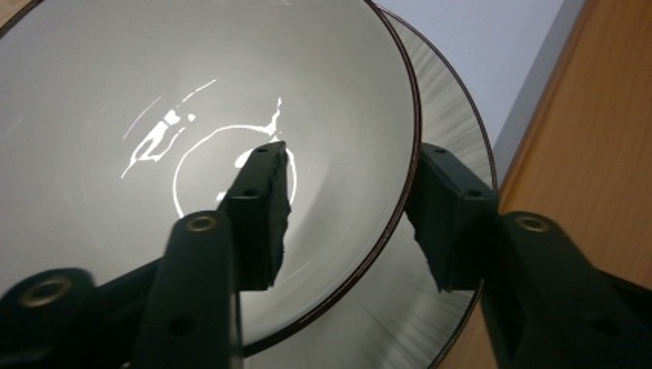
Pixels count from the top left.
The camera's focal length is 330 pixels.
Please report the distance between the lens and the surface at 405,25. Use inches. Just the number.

5.5

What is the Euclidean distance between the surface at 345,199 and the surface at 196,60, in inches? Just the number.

3.5

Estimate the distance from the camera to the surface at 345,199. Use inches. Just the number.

5.4

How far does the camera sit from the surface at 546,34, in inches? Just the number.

6.9

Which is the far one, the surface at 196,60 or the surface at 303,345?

surface at 196,60

